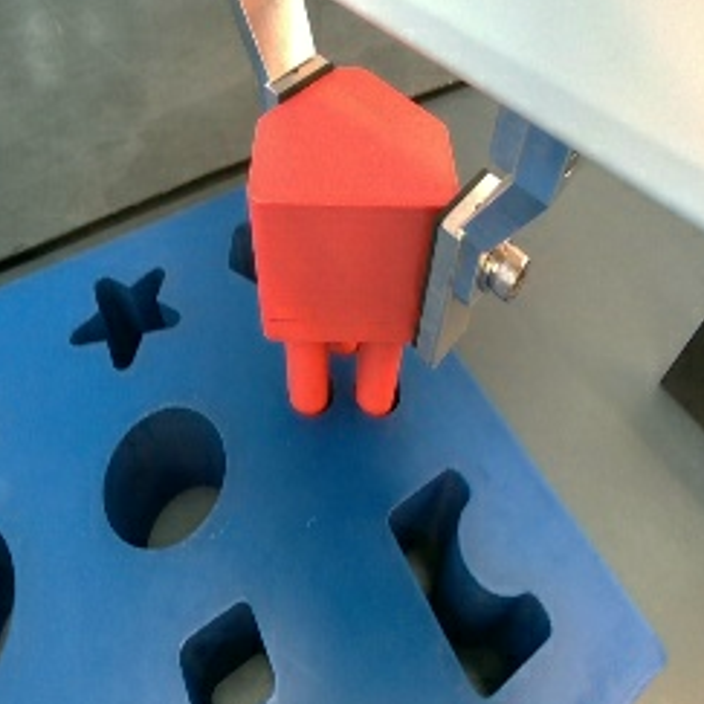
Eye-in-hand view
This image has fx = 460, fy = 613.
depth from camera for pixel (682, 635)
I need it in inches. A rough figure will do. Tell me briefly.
I'd estimate 7 inches.
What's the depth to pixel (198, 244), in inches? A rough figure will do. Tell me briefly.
Close to 9 inches.
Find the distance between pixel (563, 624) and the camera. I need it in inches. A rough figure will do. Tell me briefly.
Close to 6 inches.
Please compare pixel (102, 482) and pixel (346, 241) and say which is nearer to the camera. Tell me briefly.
Pixel (346, 241), I think.
